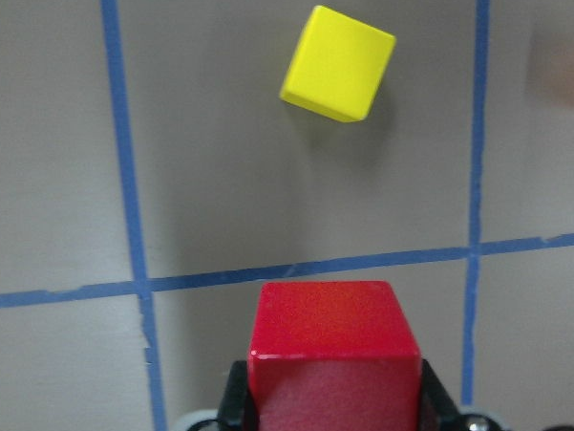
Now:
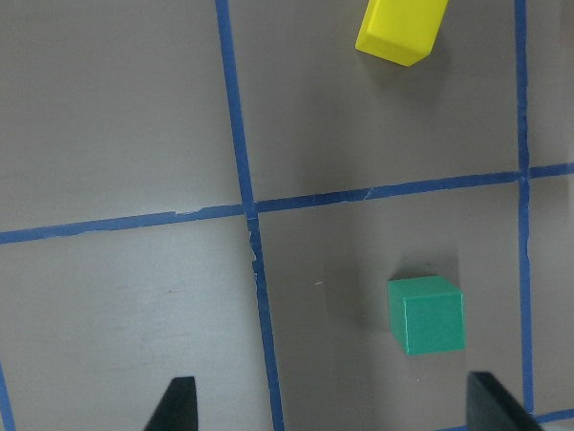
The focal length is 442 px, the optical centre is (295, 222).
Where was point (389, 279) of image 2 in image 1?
hidden
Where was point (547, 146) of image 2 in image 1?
[501, 218]
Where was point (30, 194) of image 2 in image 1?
out of view
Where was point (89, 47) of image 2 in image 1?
out of view
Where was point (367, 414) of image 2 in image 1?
out of view
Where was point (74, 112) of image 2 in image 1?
out of view
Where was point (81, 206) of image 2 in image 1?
out of view
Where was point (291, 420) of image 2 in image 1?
out of view
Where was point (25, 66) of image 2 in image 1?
out of view
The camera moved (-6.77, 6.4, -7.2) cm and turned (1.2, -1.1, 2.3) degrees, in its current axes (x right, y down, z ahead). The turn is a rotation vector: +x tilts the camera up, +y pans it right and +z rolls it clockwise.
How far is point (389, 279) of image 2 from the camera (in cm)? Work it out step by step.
Same point in image 1: hidden, so can't triangulate
Estimated depth ~ 40.1 cm
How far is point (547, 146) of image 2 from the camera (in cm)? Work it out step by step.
Same point in image 1: (501, 218)
Lens distortion: small
Corrected for the turn = (501, 218) rotated by (-1.2, 1.1, -2.3) degrees = (511, 219)
Parallax in y = 219 - 146 = 73 px
Pixels from centre = 219 - 222 = -3 px
Depth = (focal length * move down - pixels from centre * move ahead) / parallax = (442 * 6.4 - (-3) * (-7.2)) / 73 = (2828.8 - 21.6) / 73 = 2807.2 / 73 = 38.5 cm
